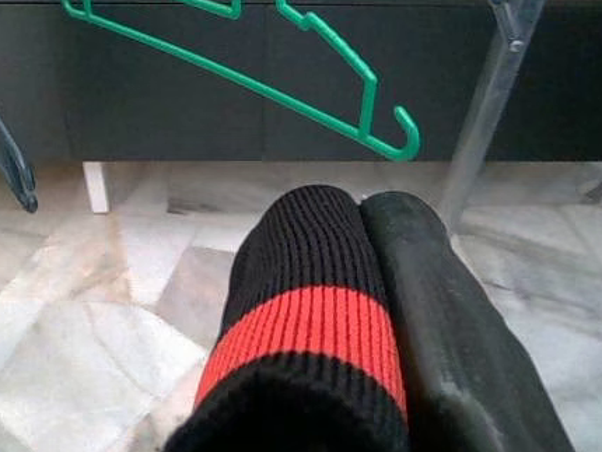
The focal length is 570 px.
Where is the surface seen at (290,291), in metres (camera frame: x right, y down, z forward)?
(-0.001, 0.008, 0.068)

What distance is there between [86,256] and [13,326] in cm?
21.8

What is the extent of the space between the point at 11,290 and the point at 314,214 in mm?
1232

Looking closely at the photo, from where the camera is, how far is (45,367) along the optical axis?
3.336 ft

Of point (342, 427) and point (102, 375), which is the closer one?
point (342, 427)

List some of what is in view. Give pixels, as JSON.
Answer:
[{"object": "empty green hanger", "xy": [234, 72]}]

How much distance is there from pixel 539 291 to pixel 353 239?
1.290m

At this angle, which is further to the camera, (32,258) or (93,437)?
(32,258)

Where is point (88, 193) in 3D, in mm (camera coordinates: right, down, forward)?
(-540, -82, 1402)

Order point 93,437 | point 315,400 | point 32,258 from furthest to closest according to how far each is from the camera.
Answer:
point 32,258, point 93,437, point 315,400

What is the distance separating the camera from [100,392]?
0.988m

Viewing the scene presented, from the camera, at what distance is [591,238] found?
55.47 inches

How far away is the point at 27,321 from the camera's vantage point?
3.578 feet

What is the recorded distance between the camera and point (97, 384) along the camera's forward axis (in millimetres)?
999

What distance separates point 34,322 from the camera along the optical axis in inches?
42.88

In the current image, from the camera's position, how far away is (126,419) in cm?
95.6

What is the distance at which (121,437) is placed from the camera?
93.3 cm
